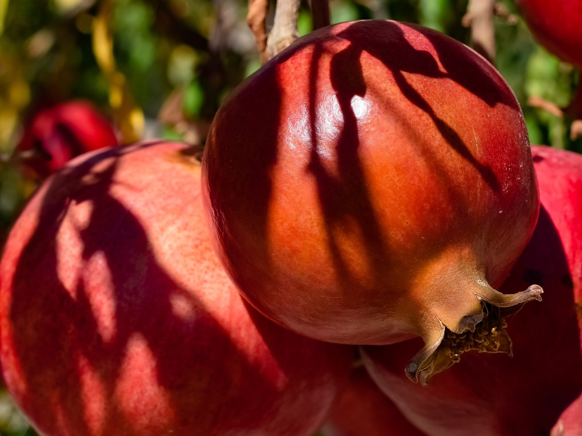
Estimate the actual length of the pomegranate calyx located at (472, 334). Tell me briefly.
Around 4.1 centimeters, longest side.
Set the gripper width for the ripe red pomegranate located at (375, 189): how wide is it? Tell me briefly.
Approximately 8.6 centimeters.
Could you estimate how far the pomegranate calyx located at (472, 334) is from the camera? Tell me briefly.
I'd say 32.8 centimeters.
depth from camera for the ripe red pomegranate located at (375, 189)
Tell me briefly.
Approximately 31.5 centimeters.
